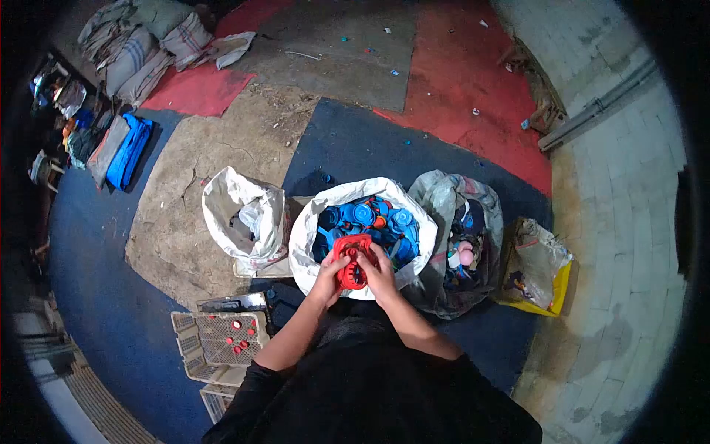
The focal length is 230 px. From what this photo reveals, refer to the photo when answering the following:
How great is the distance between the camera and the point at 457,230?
836mm

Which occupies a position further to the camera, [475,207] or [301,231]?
[475,207]

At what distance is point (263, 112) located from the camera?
5.049ft

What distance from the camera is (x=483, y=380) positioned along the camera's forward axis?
115.5 cm

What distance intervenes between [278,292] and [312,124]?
1.208m

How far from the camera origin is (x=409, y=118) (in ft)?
5.536

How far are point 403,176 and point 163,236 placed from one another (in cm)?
189.6

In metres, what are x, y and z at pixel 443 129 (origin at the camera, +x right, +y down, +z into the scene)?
(0.821, -0.796, 1.695)

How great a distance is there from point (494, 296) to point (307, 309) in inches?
45.16

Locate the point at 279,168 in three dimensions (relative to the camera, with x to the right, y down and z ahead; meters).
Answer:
(-0.469, -0.379, 1.487)

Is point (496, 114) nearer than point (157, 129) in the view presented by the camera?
No

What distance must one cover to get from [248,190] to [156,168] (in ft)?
4.749

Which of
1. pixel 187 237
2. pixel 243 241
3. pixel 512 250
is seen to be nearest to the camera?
pixel 243 241

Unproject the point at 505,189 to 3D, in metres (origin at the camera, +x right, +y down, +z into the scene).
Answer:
(1.356, -0.295, 1.595)

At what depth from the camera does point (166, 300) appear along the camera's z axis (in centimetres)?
134.1

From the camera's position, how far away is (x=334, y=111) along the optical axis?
1.586 meters

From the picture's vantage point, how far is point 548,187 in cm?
159.9

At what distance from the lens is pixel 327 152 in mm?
1532

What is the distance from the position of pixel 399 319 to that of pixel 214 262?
4.482 feet

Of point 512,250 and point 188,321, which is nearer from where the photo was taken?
point 188,321

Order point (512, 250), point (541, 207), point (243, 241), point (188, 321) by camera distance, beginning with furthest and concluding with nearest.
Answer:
point (541, 207)
point (512, 250)
point (188, 321)
point (243, 241)

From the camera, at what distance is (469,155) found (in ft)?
5.382

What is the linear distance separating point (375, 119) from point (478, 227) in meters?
1.109
